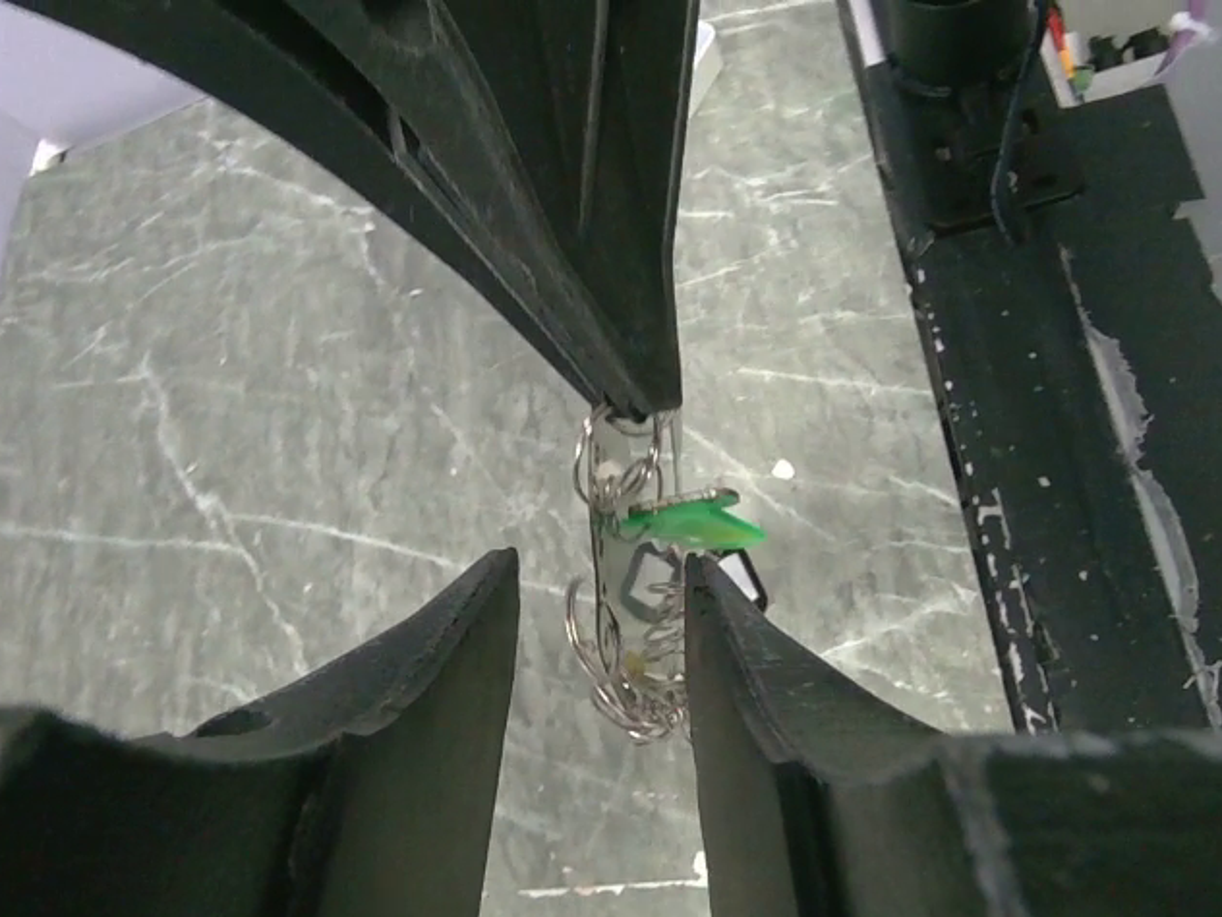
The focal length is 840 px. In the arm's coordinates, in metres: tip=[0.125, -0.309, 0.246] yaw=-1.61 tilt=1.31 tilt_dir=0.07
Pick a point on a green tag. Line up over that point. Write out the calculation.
Green tag: pixel (693, 521)
Going straight down, the gripper lands at: (627, 585)
Gap right in the picture ~ 0.014 m
Gap up in the picture ~ 0.011 m
Picture right, in the arm's axes = (cos(yaw), sin(yaw)) = (cos(-1.61), sin(-1.61)) = (-0.039, -0.999)
Picture up, in the arm's axes = (-sin(yaw), cos(yaw)) = (0.999, -0.039)
Move = gap right * picture right + gap up * picture up = 0.014 * (-0.039, -0.999) + 0.011 * (0.999, -0.039) = (0.010, -0.014) m
Target = tip + move = (0.125, -0.309) + (0.010, -0.014) = (0.135, -0.323) m
Distance to move = sqrt(0.010**2 + (-0.014)**2) = 0.017 m
Lined up to begin with (within 0.02 m)? 0.017 < 0.02, so yes
